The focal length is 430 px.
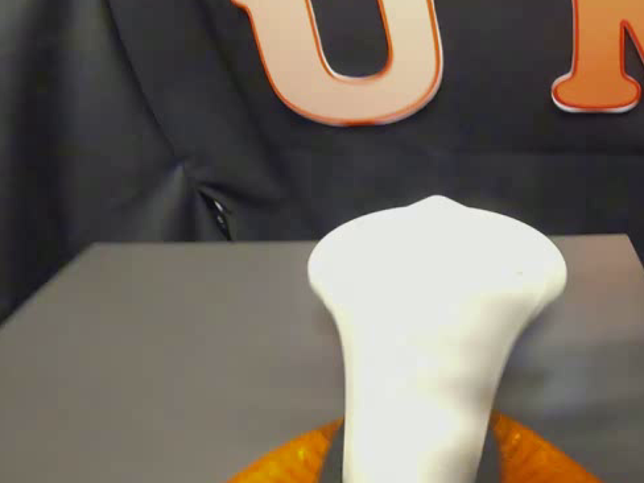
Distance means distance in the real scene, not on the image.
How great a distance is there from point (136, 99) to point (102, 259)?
449 mm

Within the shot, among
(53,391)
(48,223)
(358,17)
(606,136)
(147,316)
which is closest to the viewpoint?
(53,391)

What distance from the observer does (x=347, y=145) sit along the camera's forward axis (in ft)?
2.147

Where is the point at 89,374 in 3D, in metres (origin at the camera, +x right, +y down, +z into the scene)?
(-0.173, 0.105, 0.267)

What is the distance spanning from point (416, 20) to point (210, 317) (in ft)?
1.554

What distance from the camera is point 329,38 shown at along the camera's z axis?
55.2cm

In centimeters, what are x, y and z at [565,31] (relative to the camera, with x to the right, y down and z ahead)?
(28.0, -30.1, 40.6)

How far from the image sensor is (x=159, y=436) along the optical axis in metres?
0.203

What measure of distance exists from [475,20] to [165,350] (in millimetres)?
525

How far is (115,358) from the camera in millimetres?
277

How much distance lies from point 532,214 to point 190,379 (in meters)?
0.529

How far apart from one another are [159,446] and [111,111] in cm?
69.7

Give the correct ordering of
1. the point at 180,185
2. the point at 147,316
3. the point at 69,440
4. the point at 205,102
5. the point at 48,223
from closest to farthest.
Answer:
the point at 69,440
the point at 147,316
the point at 48,223
the point at 205,102
the point at 180,185

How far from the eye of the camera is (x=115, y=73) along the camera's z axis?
68.9 cm

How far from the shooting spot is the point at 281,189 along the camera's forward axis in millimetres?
792

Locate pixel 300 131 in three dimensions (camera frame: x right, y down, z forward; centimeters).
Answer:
(-4.0, -20.4, 68.2)

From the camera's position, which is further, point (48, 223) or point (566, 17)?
point (48, 223)

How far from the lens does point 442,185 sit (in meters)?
0.618

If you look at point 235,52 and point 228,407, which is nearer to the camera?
point 228,407

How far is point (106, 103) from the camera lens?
2.235 ft

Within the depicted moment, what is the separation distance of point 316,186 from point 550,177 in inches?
15.32

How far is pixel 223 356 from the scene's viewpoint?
9.86 inches

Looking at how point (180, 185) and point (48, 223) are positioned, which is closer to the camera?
point (48, 223)
